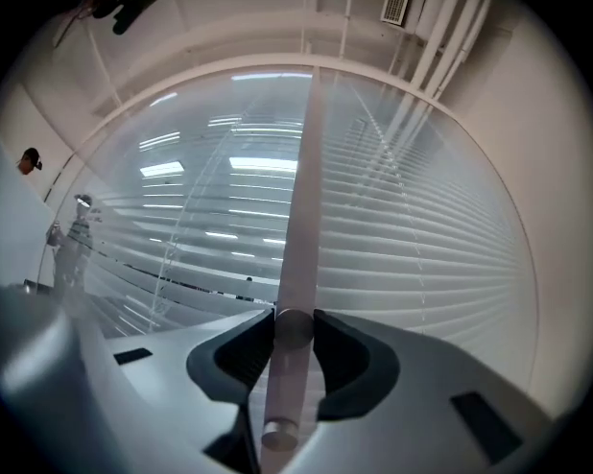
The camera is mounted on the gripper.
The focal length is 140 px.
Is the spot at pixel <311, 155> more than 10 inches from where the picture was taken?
No
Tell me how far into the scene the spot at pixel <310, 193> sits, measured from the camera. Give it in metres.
0.145 metres
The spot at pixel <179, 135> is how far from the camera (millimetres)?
255 millimetres
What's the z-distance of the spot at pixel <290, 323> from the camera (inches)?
3.9 inches
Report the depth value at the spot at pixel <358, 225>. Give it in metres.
0.186 metres
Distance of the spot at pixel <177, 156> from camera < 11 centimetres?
No
